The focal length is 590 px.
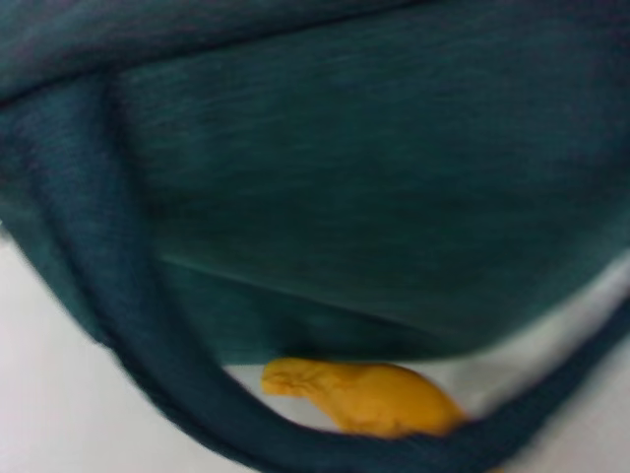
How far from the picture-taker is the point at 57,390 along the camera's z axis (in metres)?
0.308

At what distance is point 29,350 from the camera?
0.317 meters

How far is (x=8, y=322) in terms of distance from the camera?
1.064 ft

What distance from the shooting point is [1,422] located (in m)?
0.301

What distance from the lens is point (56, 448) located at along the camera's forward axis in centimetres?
29.6

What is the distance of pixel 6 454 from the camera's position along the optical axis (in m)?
0.293

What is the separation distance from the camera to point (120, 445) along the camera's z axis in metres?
0.294

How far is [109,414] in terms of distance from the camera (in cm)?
30.1

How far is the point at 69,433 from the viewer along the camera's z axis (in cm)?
29.8
